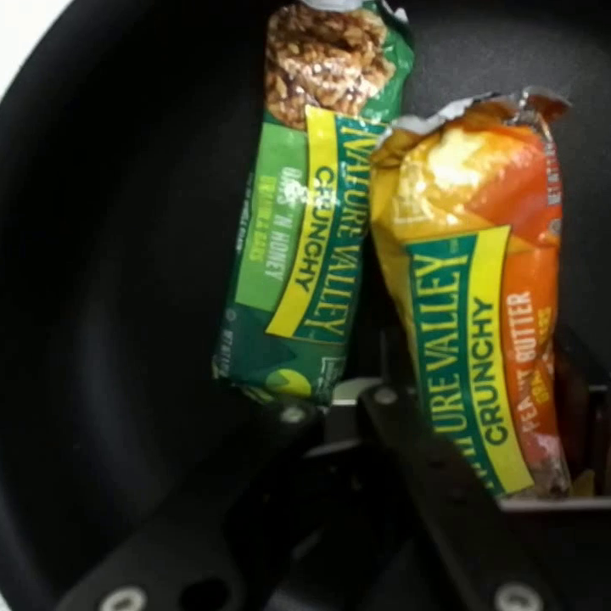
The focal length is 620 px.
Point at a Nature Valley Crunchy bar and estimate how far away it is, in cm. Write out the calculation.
Pixel: (465, 198)
Opposite edges: (390, 293), (556, 292)
Apparent size = √((556 − 390)² + (293 − 292)²) = 166 px
Real size ≈ 3.7 cm
Distance from the camera = focal length × real size / apparent size = 620 × 3.7 / 166 = 13.8 cm
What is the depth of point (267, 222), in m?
0.17
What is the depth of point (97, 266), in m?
0.19
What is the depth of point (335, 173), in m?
0.17
